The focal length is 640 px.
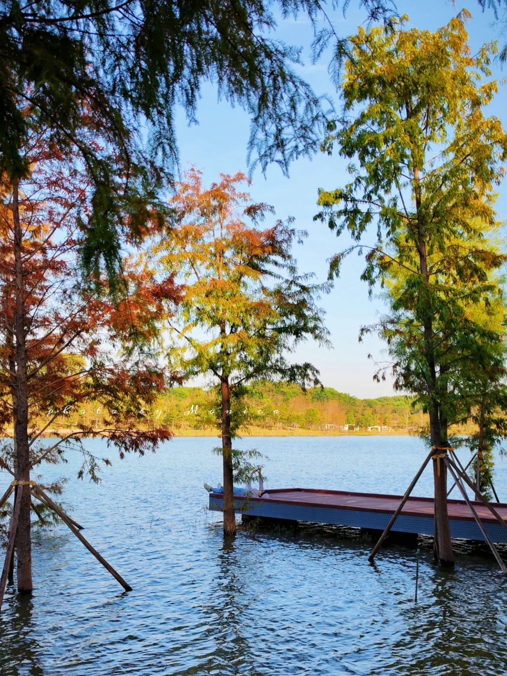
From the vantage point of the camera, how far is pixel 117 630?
1129 centimetres

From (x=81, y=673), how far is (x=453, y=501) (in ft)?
46.0

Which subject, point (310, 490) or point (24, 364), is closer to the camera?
point (24, 364)

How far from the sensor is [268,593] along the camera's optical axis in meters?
13.9

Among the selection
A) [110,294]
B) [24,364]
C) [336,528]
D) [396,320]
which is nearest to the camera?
[110,294]

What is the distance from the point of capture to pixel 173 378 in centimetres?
1689

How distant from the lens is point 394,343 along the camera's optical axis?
1570cm

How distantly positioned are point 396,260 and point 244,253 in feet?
18.2

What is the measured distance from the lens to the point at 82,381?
1499 centimetres

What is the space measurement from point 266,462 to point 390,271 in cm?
5437

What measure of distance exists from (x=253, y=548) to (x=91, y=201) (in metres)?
16.2

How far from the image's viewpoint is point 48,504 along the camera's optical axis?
12230mm

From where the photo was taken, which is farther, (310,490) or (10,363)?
(310,490)

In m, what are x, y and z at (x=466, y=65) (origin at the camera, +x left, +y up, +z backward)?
(-4.84, 6.18, -14.57)

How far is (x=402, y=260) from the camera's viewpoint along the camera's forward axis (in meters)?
15.8

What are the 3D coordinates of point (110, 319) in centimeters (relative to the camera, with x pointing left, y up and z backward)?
(313, 41, -1404)

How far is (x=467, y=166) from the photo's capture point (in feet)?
47.1

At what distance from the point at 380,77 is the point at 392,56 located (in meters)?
5.40

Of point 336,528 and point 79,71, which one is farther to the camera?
point 336,528

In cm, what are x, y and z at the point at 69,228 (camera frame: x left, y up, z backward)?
(395, 235, -1380)

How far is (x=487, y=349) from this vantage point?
14.0 m

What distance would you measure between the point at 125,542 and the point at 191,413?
197 inches

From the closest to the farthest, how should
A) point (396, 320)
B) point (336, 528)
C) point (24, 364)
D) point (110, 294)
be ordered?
1. point (110, 294)
2. point (24, 364)
3. point (396, 320)
4. point (336, 528)
